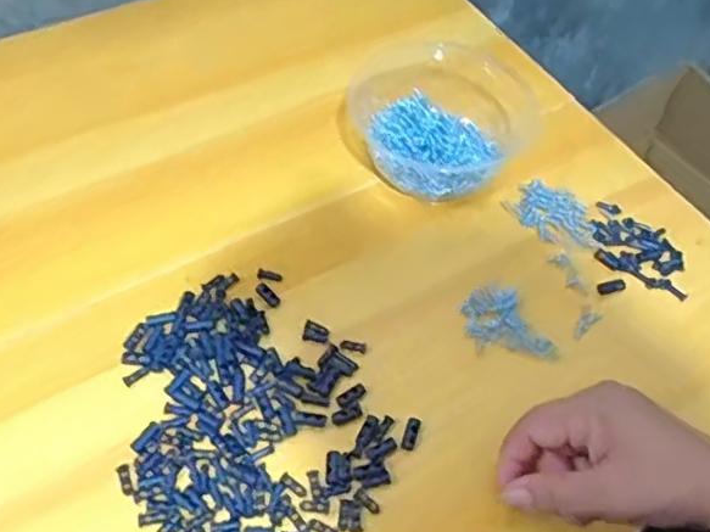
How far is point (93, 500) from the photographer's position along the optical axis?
0.40 m

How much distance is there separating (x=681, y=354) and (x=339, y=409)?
9.00 inches

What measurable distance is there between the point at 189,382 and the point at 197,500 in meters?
0.07

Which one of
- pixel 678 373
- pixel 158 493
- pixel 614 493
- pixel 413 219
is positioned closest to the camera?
pixel 614 493

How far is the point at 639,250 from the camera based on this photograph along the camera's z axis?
0.51m

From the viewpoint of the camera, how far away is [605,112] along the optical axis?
3.603ft

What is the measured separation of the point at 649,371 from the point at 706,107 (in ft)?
2.25

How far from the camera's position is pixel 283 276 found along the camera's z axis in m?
0.49

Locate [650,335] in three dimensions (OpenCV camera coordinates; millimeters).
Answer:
(199, 47, 470)

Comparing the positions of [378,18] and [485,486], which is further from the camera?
[378,18]

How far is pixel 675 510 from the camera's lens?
0.35 metres

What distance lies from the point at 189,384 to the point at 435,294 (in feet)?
0.56

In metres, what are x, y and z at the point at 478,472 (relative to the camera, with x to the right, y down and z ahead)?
(0.071, 0.119, 0.408)

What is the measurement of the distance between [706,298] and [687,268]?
2.6 centimetres

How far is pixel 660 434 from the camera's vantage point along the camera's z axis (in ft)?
1.20

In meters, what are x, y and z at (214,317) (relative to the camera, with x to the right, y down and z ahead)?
(-0.090, 0.033, 0.465)

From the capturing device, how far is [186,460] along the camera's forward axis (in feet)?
1.35

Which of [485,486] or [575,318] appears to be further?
[575,318]

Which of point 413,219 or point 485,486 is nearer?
point 485,486

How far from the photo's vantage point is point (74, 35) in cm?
63.4

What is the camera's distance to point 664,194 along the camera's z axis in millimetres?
542

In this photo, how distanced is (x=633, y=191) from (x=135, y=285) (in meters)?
0.37

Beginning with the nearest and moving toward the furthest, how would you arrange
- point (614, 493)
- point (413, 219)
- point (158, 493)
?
point (614, 493), point (158, 493), point (413, 219)
